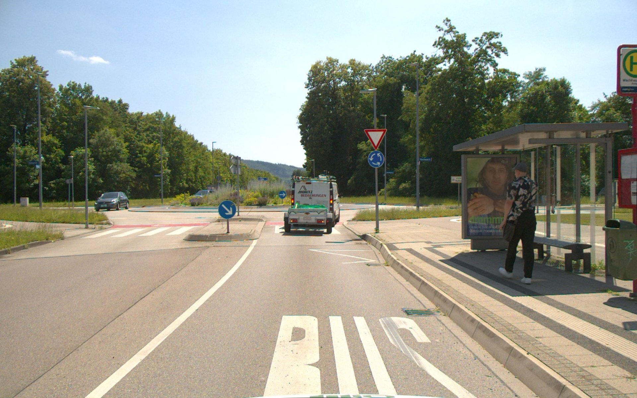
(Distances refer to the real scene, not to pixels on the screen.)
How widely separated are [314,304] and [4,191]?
71509 mm

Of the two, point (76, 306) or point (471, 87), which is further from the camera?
point (471, 87)

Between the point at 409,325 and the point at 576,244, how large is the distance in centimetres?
420

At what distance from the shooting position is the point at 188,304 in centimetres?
739

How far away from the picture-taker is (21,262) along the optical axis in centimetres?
1328

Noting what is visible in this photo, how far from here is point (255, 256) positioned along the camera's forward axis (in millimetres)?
13238

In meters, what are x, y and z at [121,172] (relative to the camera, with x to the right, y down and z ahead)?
(-28.18, -3.01, 74.54)

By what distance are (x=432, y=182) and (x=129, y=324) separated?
5995 centimetres

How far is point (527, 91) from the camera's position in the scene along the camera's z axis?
189 feet

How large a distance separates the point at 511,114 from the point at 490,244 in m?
55.5

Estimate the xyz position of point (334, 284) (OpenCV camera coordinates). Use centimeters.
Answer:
(19, 148, 934)

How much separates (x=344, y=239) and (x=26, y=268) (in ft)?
31.2

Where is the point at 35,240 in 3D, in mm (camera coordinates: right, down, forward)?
(-9399, 1392, 17468)

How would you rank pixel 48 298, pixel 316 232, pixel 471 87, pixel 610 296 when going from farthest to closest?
pixel 471 87 → pixel 316 232 → pixel 48 298 → pixel 610 296

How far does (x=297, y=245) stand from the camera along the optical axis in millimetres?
15819

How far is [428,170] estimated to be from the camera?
215 feet

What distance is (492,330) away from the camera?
18.3ft

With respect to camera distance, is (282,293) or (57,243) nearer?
(282,293)

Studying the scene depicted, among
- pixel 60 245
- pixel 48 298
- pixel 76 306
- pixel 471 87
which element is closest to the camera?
pixel 76 306

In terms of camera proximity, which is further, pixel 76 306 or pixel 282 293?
pixel 282 293

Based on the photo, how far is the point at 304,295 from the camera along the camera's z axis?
8279 mm

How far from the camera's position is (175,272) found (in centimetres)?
1049

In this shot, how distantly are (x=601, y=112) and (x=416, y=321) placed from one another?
69197 millimetres
